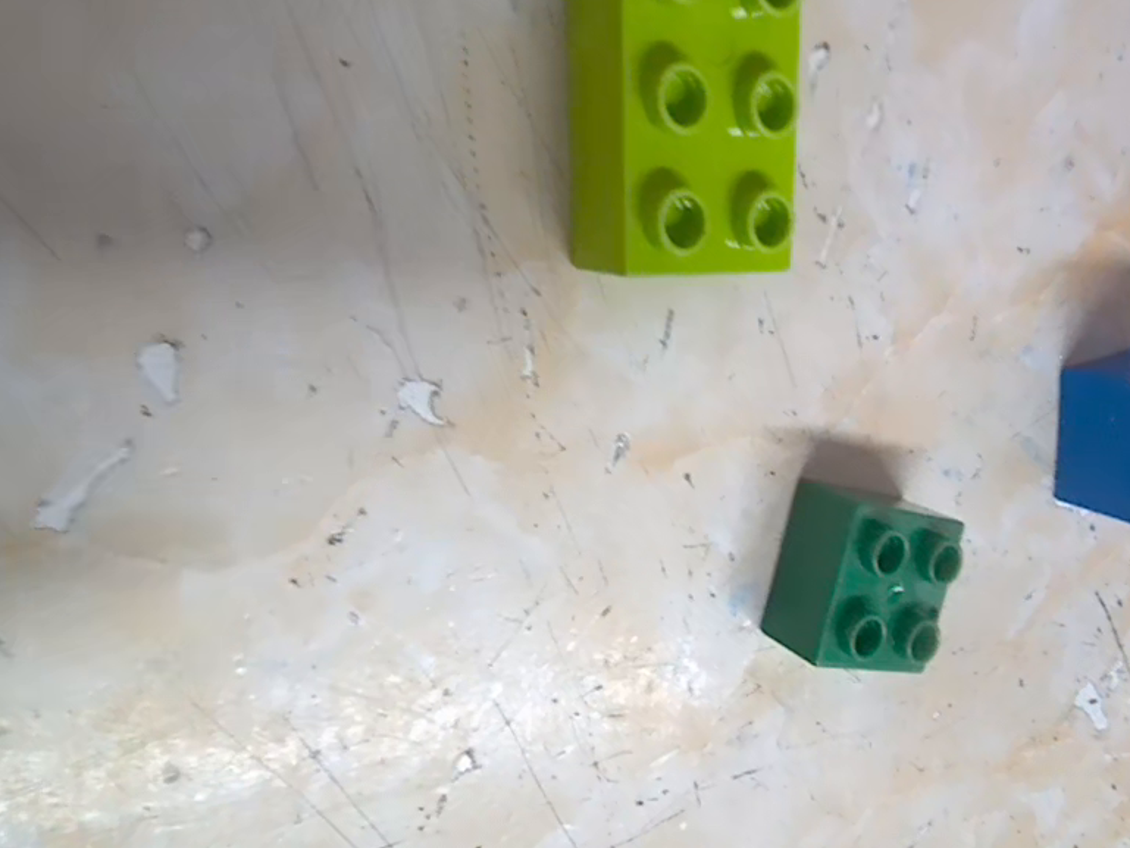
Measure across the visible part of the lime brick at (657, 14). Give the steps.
Physical size ≈ 3.4 cm
Endpoints: (569, 14), (801, 14)
Size in pixels = 801 - 569 = 232 px
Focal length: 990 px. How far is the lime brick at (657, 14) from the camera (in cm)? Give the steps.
Distance = focal length * physical size / size in pixels = 990 * 3.4 / 232 = 14.5 cm
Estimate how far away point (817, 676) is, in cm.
21.8
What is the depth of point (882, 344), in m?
0.204
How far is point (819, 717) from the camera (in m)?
0.222
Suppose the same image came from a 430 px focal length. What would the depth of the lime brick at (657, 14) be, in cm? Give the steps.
Distance = focal length * physical size / size in pixels = 430 * 3.4 / 232 = 6.3 cm
